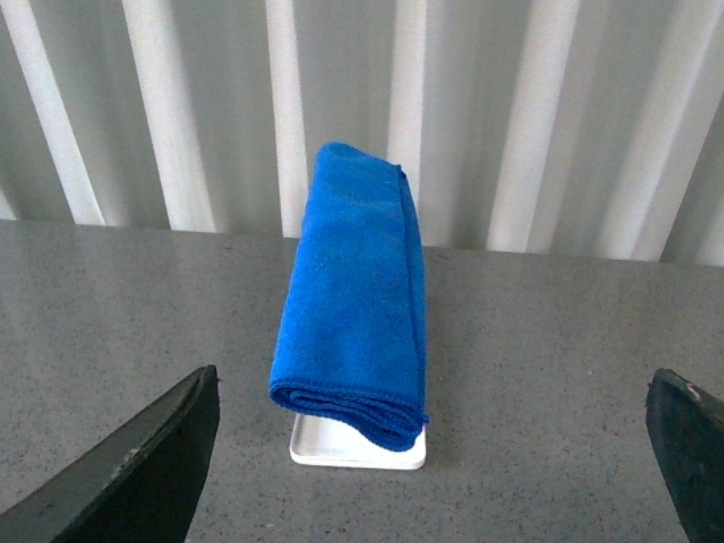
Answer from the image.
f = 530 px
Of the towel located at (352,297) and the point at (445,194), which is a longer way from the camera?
the point at (445,194)
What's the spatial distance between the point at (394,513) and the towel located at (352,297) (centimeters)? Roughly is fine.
16 cm
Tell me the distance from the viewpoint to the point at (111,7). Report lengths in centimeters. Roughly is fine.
62 cm
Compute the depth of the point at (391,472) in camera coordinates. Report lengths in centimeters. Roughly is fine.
40 cm
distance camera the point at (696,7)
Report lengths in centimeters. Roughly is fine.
54 cm
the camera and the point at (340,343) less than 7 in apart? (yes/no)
no
